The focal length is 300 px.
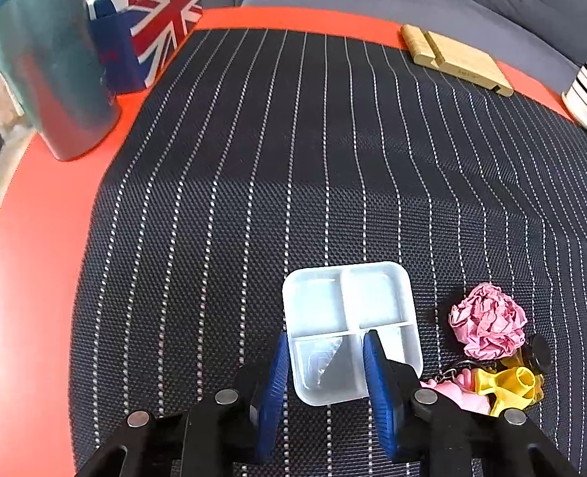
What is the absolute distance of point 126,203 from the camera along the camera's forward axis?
15.3cm

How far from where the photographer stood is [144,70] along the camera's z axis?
19.1cm

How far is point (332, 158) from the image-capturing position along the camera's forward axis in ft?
0.583

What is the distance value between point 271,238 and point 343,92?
137 mm

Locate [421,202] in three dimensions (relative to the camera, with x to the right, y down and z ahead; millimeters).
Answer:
(74, -22, 162)

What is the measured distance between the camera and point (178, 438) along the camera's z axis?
0.063m

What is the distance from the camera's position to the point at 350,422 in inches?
4.61

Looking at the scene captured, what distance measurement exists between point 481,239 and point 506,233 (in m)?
0.025

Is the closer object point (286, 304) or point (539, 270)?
point (286, 304)

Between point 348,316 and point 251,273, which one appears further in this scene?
point 251,273

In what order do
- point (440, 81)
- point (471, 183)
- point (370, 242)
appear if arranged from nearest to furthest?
point (370, 242) → point (471, 183) → point (440, 81)

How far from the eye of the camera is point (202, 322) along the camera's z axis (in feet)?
0.437

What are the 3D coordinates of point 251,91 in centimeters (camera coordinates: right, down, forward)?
(-3.3, -11.0, 20.3)

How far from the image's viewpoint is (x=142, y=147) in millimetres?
175

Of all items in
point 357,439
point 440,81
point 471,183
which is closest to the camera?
point 357,439

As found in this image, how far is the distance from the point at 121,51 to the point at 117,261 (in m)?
0.156

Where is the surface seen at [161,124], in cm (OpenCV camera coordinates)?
(-9.5, -8.2, 18.6)

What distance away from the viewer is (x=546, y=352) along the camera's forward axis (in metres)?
0.115

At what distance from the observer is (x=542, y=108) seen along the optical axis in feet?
0.858

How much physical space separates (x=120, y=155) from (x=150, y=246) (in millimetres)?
78

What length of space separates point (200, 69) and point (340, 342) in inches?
9.21

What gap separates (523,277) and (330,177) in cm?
14.2
